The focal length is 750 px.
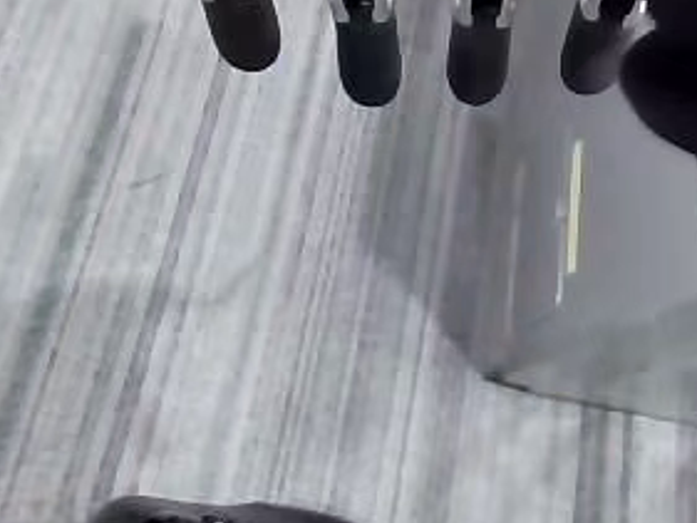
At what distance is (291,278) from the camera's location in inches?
24.16

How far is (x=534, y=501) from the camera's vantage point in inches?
22.93

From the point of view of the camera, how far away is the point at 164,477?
0.576 m

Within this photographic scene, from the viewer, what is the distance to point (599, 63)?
14.4 cm

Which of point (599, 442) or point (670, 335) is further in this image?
point (599, 442)

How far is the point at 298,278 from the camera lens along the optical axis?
0.613 meters

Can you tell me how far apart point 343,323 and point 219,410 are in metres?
0.106

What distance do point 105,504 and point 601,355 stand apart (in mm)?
350

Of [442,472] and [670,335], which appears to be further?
[442,472]

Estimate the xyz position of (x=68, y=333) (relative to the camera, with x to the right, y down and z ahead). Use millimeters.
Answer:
(-193, 49, 602)

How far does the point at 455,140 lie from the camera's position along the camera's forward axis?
0.645 m

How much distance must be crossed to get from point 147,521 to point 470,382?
0.241 meters

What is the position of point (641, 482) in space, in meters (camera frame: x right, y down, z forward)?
(0.236, 0.180, 0.589)

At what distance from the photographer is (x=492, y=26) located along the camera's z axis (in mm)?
161

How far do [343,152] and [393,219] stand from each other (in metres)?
0.071

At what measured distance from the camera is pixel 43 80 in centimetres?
65.4

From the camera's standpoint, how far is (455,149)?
2.107 ft

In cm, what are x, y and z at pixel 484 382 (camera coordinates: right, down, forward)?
(10.9, 9.7, 59.9)

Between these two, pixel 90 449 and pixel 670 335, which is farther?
pixel 90 449

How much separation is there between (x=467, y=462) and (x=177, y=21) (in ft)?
1.432

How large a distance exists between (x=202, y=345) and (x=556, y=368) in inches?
10.39
